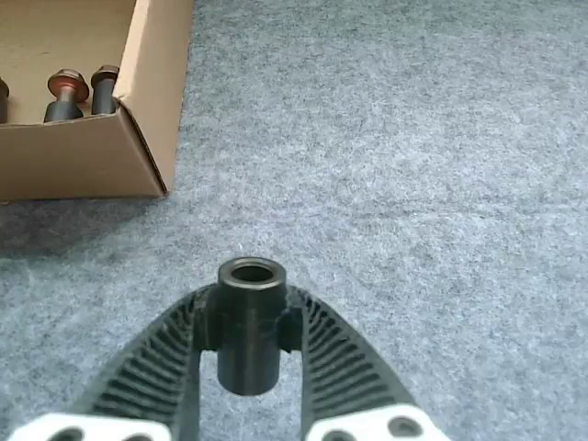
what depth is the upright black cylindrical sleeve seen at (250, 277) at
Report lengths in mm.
119 mm
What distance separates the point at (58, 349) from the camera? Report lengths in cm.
16.5 cm
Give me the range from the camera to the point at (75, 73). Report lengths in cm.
21.7 cm
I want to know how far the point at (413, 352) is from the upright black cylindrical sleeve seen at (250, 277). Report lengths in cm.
8.4 cm
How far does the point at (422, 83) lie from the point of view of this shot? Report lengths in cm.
23.6 cm
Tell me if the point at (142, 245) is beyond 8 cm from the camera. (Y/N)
Y
